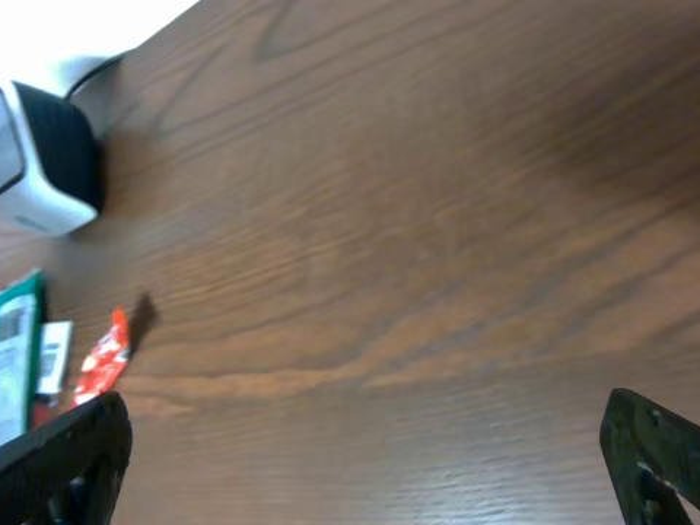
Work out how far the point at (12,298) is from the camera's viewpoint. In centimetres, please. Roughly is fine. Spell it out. forty-nine centimetres
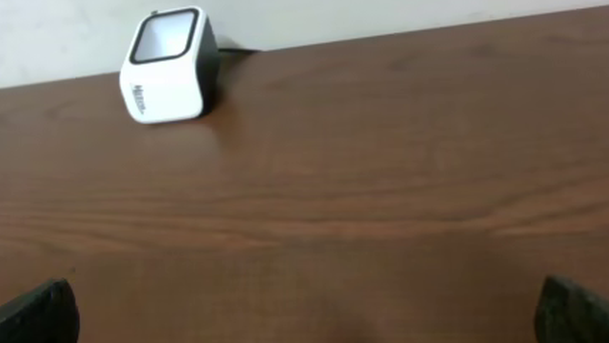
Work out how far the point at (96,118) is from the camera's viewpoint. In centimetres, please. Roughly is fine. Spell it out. fifty-six centimetres
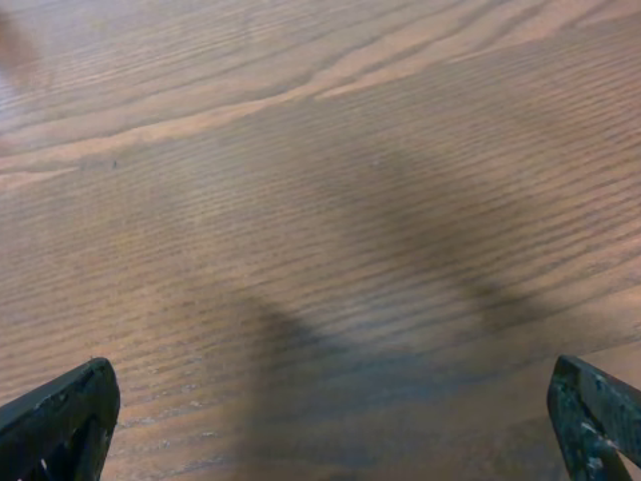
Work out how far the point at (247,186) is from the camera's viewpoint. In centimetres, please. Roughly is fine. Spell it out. twenty-two centimetres
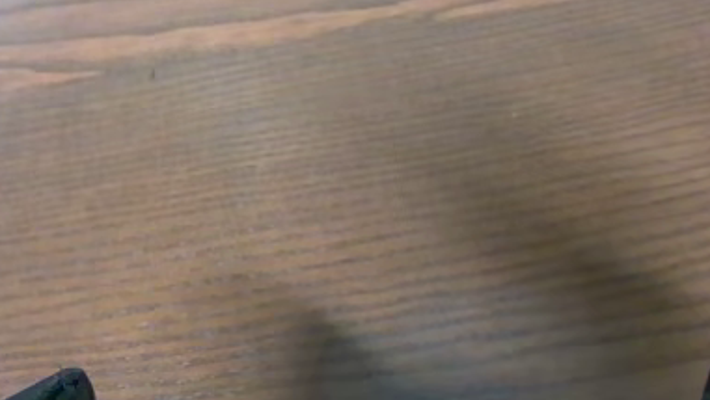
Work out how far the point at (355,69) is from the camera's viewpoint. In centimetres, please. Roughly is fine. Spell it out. twenty-four centimetres
